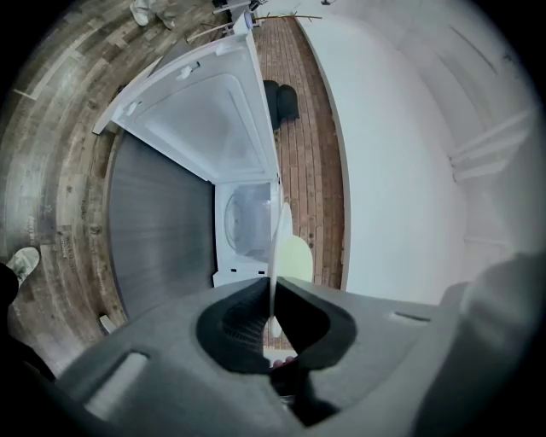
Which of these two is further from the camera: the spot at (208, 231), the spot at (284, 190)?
The spot at (284, 190).
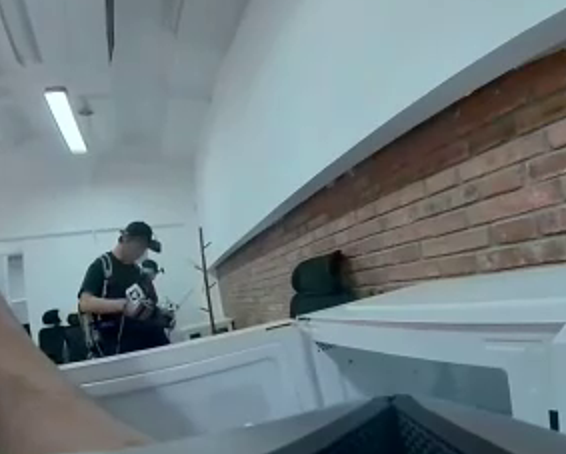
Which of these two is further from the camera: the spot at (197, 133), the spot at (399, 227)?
The spot at (197, 133).
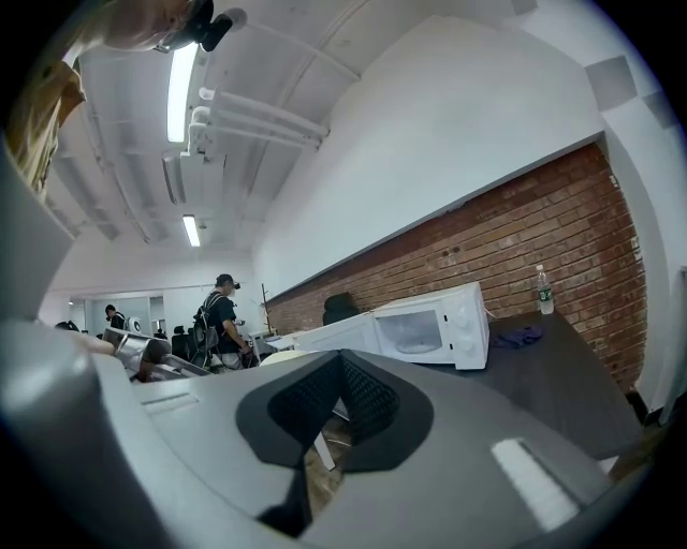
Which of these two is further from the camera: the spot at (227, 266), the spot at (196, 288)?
The spot at (227, 266).
